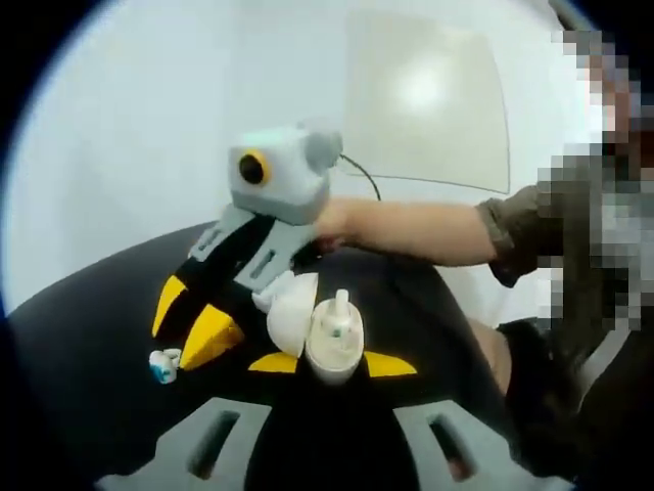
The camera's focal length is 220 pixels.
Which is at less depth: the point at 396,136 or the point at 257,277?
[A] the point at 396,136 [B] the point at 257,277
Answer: [B]
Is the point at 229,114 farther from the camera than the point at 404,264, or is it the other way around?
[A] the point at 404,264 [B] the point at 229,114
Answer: [B]
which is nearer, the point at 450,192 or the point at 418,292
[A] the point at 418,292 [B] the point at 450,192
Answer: [A]
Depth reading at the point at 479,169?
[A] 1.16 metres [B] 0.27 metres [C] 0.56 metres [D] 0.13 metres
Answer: [C]
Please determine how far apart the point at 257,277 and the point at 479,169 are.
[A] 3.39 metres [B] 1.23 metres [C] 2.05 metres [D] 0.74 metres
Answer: [D]
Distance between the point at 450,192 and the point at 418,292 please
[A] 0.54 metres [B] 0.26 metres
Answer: [A]
